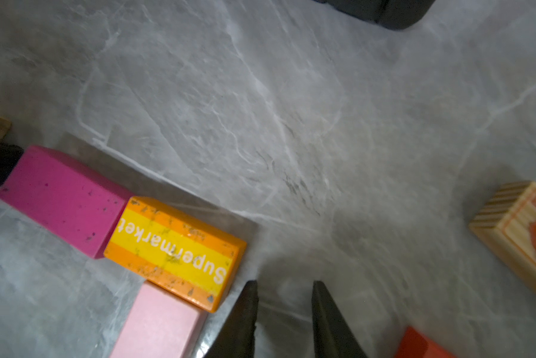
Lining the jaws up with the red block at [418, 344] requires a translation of 5.6 cm to the right and 0.9 cm down.
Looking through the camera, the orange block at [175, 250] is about 9.0 cm away.
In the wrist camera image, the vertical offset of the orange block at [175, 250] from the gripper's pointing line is 2.0 cm up.
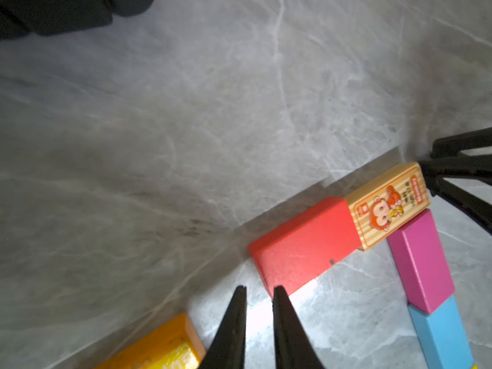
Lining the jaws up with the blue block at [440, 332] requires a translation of 12.5 cm to the right and 6.3 cm down.
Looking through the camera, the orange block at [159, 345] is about 9.3 cm away.
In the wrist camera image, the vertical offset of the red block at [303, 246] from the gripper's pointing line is 0.8 cm up.
